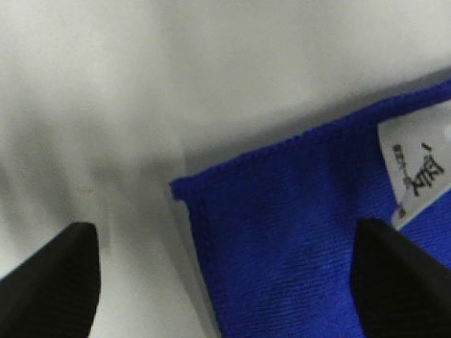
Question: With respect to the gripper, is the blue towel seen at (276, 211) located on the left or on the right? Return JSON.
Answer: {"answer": "right"}

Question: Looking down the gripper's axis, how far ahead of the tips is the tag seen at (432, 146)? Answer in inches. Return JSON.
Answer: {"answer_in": 0.3}

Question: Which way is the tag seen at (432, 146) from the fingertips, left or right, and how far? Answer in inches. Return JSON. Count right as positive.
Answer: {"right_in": 2.1}

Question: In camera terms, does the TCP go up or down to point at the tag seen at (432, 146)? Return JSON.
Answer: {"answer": "up"}

